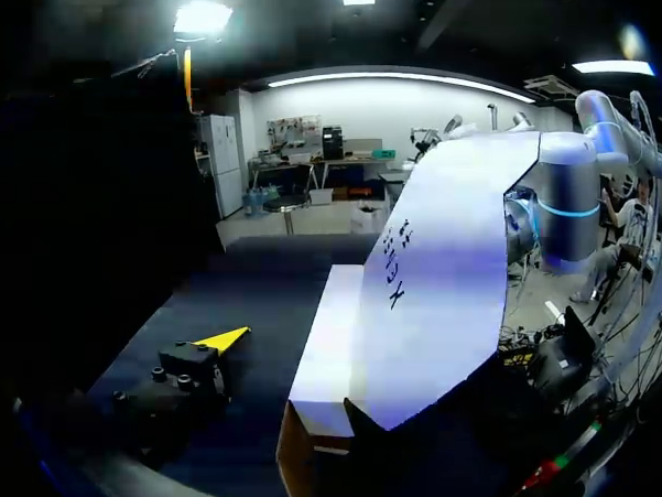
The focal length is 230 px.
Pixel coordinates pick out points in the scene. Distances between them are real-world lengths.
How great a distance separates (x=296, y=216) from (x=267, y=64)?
3229 mm

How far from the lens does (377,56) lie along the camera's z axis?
3238 mm

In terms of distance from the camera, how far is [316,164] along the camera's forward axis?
429.4 cm

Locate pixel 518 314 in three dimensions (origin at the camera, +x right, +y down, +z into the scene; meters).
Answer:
(1.340, 0.475, 1.218)

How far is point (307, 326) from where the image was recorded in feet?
1.282

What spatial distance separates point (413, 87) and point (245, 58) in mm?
3388

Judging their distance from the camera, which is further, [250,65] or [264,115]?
[264,115]

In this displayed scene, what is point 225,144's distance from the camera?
3.635m

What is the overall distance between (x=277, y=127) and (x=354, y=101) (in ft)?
5.623

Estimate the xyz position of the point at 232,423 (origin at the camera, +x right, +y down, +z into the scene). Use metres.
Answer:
(-0.128, 0.227, 0.219)

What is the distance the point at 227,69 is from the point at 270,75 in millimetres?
910

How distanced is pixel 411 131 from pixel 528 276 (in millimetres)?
3571

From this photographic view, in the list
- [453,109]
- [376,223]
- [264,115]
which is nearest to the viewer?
[376,223]

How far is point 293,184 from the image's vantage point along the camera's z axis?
4.284m

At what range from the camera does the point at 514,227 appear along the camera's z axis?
24.8cm

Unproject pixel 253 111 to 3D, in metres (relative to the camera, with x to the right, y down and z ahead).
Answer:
(-1.714, -3.026, 4.321)

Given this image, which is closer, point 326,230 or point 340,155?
point 326,230

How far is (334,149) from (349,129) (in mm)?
668

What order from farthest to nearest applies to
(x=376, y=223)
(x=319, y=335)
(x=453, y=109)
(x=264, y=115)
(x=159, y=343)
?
(x=264, y=115) → (x=453, y=109) → (x=376, y=223) → (x=159, y=343) → (x=319, y=335)

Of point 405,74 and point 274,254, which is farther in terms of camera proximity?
point 405,74

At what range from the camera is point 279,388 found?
27.7 cm

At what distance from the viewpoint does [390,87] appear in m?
3.794

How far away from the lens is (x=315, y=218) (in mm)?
3464
